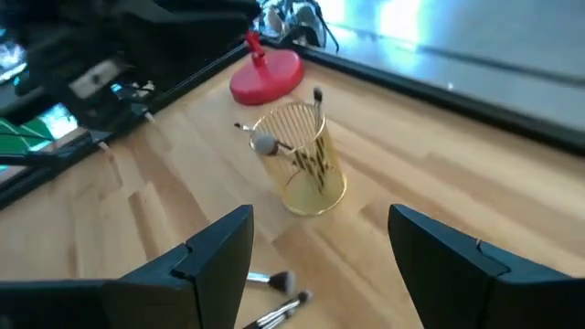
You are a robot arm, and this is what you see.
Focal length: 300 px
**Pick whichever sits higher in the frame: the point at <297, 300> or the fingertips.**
the fingertips

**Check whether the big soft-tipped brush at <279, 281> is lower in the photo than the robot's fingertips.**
yes

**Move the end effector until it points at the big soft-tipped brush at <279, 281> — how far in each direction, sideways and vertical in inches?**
1.1 left / 5.8 down

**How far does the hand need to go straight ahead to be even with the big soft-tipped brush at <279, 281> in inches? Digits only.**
5.1

